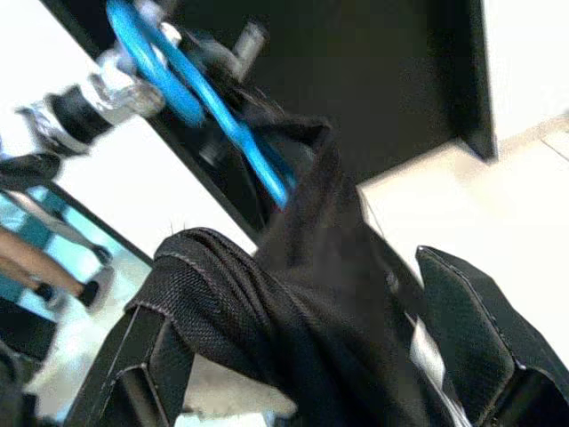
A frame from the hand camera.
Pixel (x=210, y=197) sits 1058 millimetres from the camera.
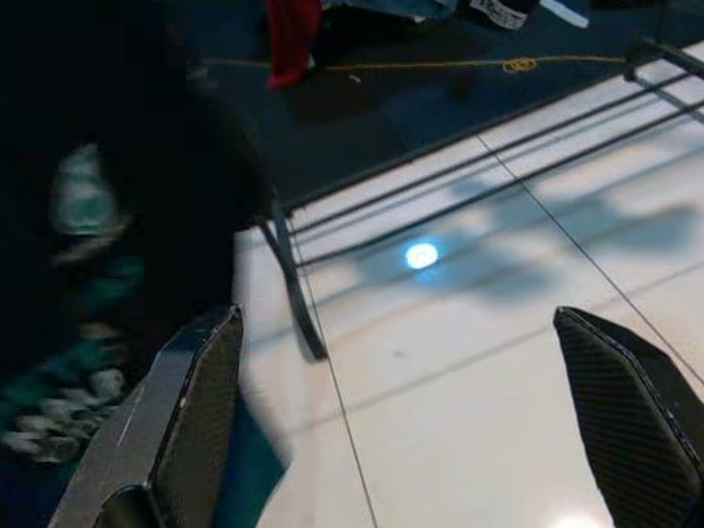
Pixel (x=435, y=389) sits 897 millimetres from the camera.
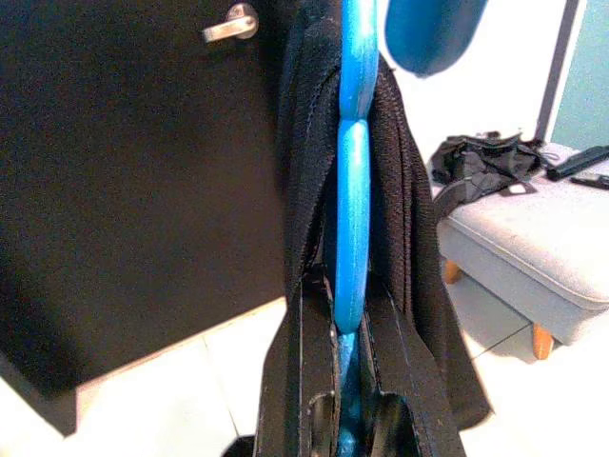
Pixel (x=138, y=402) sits 1016 millimetres from the camera.
